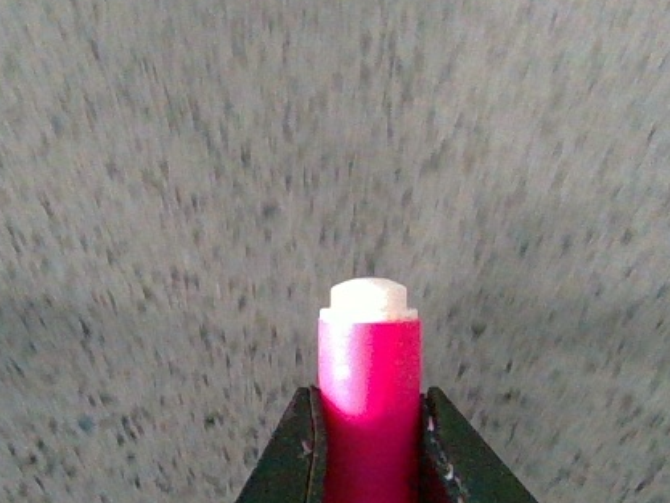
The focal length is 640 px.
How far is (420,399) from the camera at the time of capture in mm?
93

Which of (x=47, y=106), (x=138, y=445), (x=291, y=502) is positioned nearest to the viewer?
(x=291, y=502)

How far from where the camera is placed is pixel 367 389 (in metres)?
0.086

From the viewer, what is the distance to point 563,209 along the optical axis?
5.66 inches

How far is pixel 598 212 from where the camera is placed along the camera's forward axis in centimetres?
14.3

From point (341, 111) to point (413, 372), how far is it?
8.0cm

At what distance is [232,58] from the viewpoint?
6.18 inches

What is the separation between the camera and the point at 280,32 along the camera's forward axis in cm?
15.8

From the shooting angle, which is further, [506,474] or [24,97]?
[24,97]

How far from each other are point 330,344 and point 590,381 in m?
0.070

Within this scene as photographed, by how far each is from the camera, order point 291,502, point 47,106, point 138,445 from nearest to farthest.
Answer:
point 291,502 < point 138,445 < point 47,106

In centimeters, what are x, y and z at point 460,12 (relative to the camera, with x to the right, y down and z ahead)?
(3.0, -5.8, 15.7)

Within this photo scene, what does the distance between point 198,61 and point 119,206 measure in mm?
41

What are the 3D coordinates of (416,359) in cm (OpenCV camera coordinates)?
(1.1, 1.5, 9.1)

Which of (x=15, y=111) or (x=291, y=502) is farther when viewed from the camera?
(x=15, y=111)

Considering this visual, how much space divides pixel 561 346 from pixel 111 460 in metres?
0.099

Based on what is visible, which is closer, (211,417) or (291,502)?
(291,502)

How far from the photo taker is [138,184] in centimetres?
15.0

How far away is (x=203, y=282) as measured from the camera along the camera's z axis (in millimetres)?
143

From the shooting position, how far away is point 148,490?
0.132 metres

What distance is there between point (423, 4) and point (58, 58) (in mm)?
92

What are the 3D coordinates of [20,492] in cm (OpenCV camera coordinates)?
(-6.8, 5.2, 13.3)
